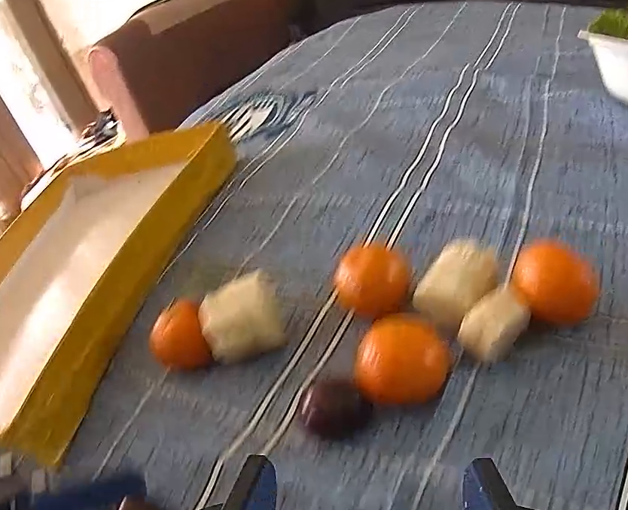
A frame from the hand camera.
Q1. Estimate the camera's range to the surface at (x=421, y=87).
[A] 41.9 cm [B] 86.6 cm
A1. A

Q2. The surface at (x=13, y=141) from the surface at (x=153, y=44), distance?
[A] 137.0 cm [B] 206.4 cm
A2. B

Q3. Which is nearer to the camera, would you say: the surface at (x=271, y=51) or the surface at (x=153, y=44)?
[A] the surface at (x=153, y=44) [B] the surface at (x=271, y=51)
A3. A

Q4. Measured from the camera, is the surface at (x=374, y=51) farther than the surface at (x=13, y=141)?
[A] Yes [B] No
A4. B

Q5. Which is closest to the camera between the surface at (x=618, y=484) and the surface at (x=383, y=262)?
[A] the surface at (x=383, y=262) [B] the surface at (x=618, y=484)
A5. B

Q6. Please determine how far apart the surface at (x=271, y=51) and the surface at (x=383, y=262) are.
[A] 328.2 cm [B] 46.3 cm [C] 170.9 cm [D] 89.0 cm
A6. C

Q7. Measure how far the surface at (x=618, y=484) and the surface at (x=374, y=51) are from each other.
[A] 134.6 cm [B] 88.0 cm [C] 57.6 cm [D] 205.8 cm
A7. C

